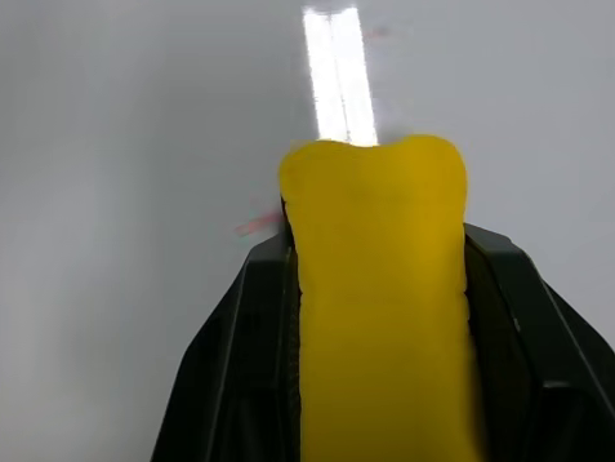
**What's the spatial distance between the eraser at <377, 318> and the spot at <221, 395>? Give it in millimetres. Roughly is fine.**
roughly 28 millimetres

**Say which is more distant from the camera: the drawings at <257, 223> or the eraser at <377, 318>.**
The more distant is the drawings.

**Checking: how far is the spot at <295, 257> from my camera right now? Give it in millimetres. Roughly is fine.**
Maybe 86 millimetres.

